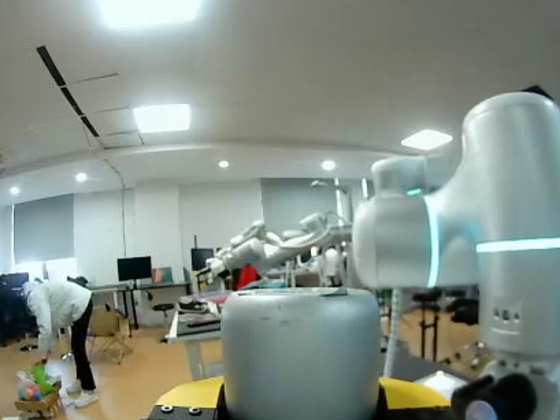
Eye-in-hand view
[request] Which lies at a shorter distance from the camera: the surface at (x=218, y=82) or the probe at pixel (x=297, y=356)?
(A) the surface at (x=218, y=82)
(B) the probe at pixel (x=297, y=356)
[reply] B
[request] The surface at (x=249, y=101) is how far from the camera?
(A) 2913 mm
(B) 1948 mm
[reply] A
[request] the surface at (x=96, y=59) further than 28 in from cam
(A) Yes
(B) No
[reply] A
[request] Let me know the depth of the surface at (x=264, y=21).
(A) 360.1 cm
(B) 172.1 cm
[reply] B
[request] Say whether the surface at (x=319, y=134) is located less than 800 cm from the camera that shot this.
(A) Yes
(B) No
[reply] A
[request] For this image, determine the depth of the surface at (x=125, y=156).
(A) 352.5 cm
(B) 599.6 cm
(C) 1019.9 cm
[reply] A
